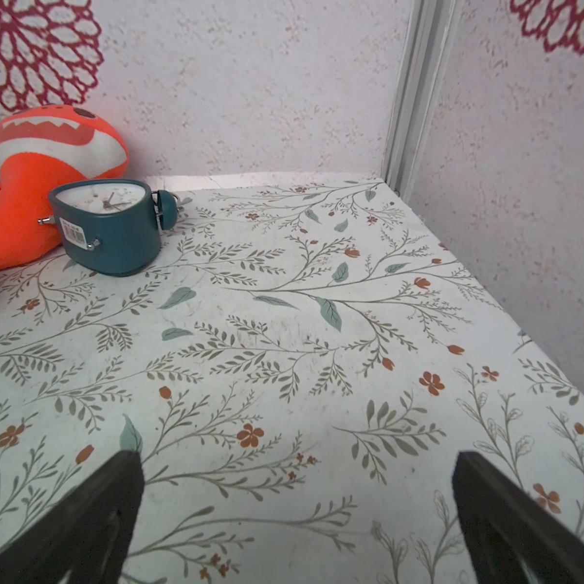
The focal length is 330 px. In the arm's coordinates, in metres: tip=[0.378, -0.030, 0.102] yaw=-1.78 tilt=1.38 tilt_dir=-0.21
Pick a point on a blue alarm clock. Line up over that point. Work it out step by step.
Blue alarm clock: pixel (109, 217)
Spot straight below the gripper: (296, 573)
Offset right in the picture ≈ -0.159 m
Offset up in the picture ≈ 0.201 m
Picture right, in the arm's axes = (cos(yaw), sin(yaw)) = (cos(-1.78), sin(-1.78)) = (-0.208, -0.978)
Picture up, in the arm's axes = (-sin(yaw), cos(yaw)) = (0.978, -0.208)
Move = offset right × picture right + offset up × picture up = -0.159 × (-0.208, -0.978) + 0.201 × (0.978, -0.208) = (0.230, 0.114) m
Target = tip + move = (0.378, -0.030) + (0.230, 0.114) = (0.608, 0.084) m
Length of the move = √(0.230² + 0.114²) = 0.257 m
Lined up before moving (within 0.02 m)? 0.257 ≥ 0.02, so no
